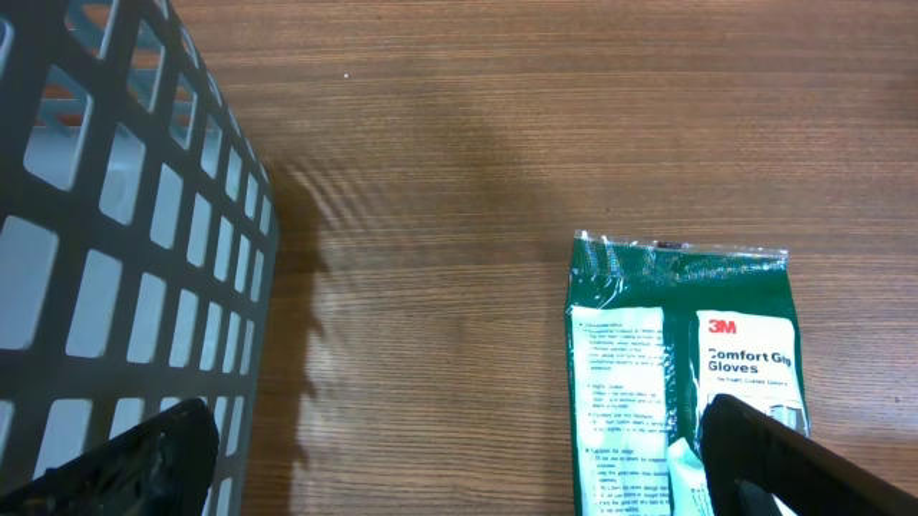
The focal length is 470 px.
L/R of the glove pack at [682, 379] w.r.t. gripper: right
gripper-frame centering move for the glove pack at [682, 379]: 0.124 meters right, 0.102 meters down
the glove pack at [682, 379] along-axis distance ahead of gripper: 0.132 meters
